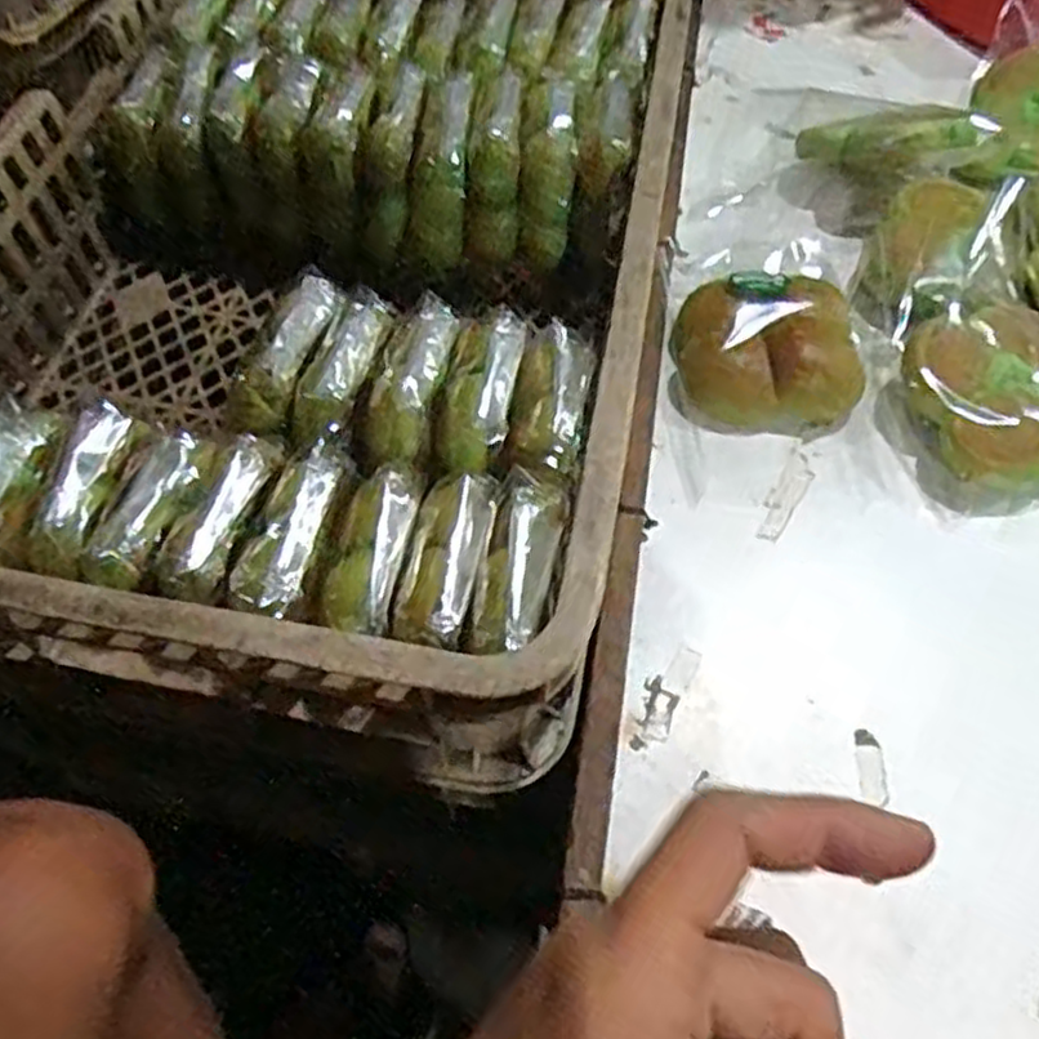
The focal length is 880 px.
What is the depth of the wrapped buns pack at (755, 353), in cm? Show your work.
Edges: (669, 356), (861, 357)
True size ≈ 12.2 cm
Size in the image = √((861 − 669)² + (357 − 356)²) = 192 px
Distance = focal length × true size / size in the image = 880 × 12.2 / 192 = 55.9 cm
